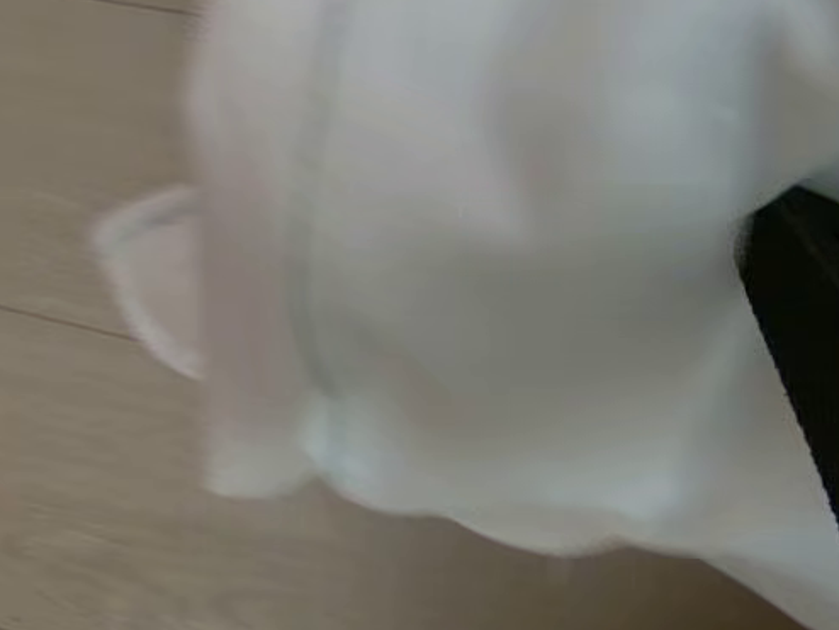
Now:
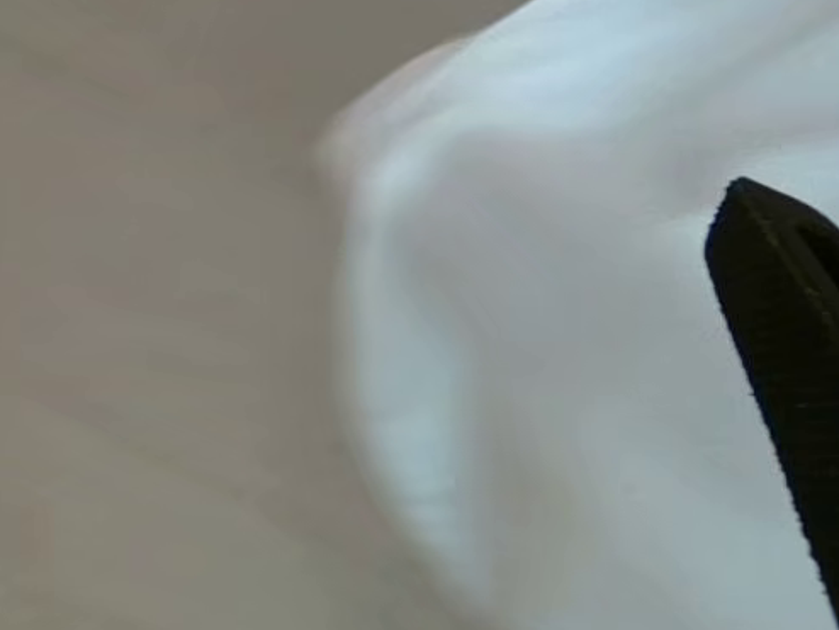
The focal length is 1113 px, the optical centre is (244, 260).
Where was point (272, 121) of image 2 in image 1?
out of view
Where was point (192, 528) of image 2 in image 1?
[78, 383]
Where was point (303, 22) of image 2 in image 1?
out of view
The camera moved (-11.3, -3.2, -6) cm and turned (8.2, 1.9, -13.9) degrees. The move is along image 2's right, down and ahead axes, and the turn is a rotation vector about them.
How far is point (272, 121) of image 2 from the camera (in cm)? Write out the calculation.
Same point in image 1: out of view, so can't triangulate
Depth ~ 73.9 cm
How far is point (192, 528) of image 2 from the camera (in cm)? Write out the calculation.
Same point in image 1: (78, 383)
Lens distortion: small
With the camera's turn undone = (78, 383) rotated by (-8.2, -1.9, 13.9) degrees = (-9, 498)
Shift in x = -9 - 192 = -201 px
Pixels from centre = -9 - 244 = -253 px
Depth = (focal length * move right - pixels from centre * move ahead) / shift = (1113 * (-11.3) - (-253) * (-6)) / (-201) = (-12576.9 - 1518) / (-201) = -14094.9 / (-201) = 70.1 cm
